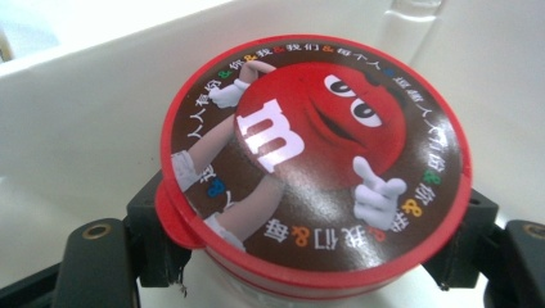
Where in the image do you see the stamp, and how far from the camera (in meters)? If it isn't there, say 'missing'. missing
At which pixel can you see the round candy tub, and how far away, in meters? If it isn't there, say 'missing'. (315, 159), 0.049 m
